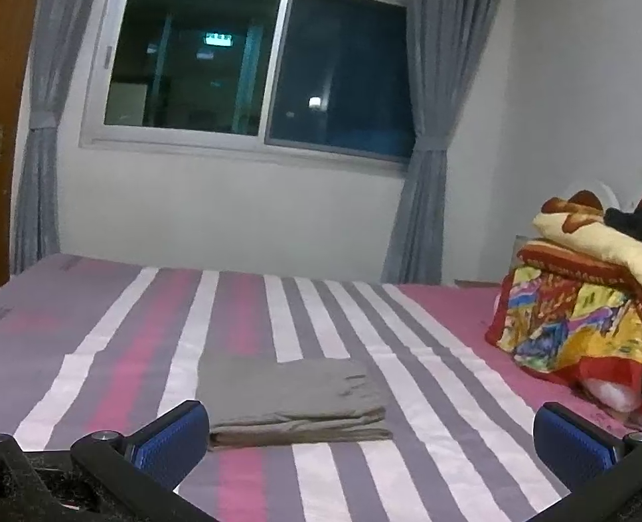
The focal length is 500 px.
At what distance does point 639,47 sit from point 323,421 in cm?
170.5

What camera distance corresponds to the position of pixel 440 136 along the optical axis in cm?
231.4

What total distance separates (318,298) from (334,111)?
123.7 centimetres

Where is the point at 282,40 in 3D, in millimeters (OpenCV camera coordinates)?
(-203, -1055, 2209)

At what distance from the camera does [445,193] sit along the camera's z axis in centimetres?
239.0

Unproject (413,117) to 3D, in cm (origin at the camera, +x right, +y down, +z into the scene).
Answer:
(43.8, -70.1, 229.9)

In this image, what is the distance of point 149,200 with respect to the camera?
2161mm

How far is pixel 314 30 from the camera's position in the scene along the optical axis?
2.23 metres

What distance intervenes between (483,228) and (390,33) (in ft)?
3.72

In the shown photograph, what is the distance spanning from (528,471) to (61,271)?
131.1 centimetres

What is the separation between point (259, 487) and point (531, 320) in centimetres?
84.7

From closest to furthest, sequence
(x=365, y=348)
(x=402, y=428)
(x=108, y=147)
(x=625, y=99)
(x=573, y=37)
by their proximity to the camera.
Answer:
(x=402, y=428) → (x=365, y=348) → (x=625, y=99) → (x=573, y=37) → (x=108, y=147)

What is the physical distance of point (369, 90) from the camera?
2.34 m

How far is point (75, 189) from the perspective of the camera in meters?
2.07

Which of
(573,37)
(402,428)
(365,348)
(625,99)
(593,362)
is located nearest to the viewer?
(402,428)

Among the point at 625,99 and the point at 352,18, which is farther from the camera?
the point at 352,18

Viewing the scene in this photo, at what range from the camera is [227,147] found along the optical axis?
2.23m

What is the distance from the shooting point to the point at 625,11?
1.47 m

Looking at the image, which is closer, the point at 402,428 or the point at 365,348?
the point at 402,428

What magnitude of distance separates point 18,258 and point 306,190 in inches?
54.94

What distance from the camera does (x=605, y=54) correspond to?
1.60m

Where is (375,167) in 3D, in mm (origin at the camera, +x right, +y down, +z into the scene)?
(260, -456, 2375)

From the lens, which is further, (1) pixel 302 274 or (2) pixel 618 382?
(1) pixel 302 274
